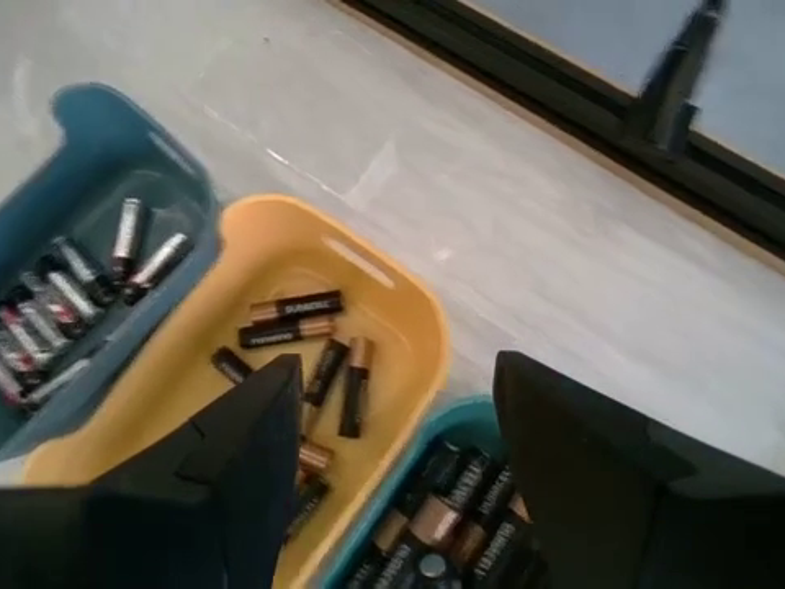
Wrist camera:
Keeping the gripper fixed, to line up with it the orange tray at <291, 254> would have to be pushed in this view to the right.
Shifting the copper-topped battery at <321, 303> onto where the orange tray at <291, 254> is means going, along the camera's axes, 13 mm left, 22 mm up and 0 mm back.
